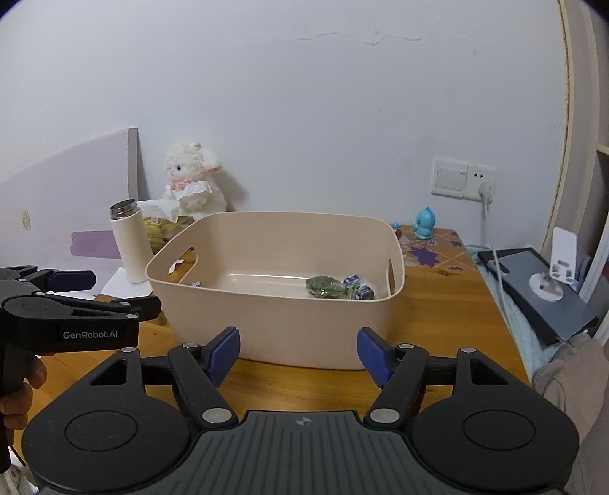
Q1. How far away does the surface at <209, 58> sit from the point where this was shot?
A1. ~0.525 metres

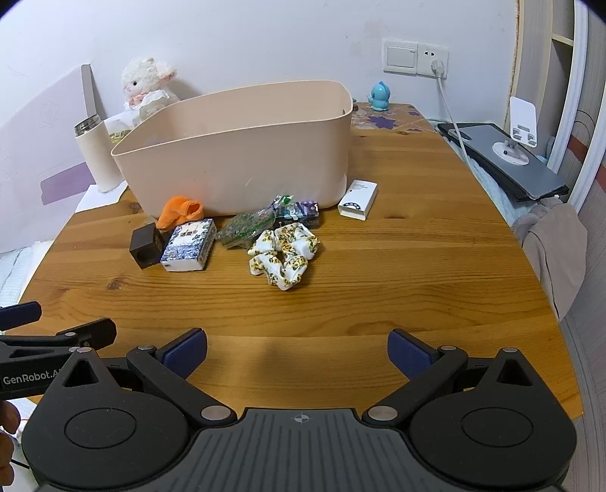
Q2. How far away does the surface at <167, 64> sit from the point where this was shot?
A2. ~0.476 metres

